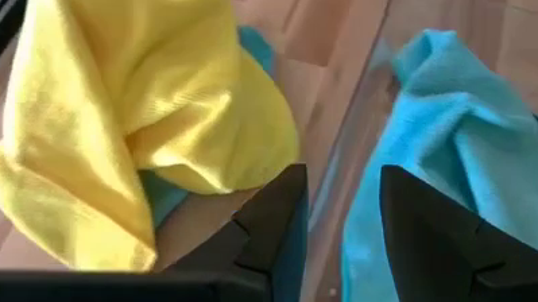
To center on the teal towel at (467, 157), the arm must translate right.
The distance from the camera to the teal towel at (467, 157) is 0.259 m.
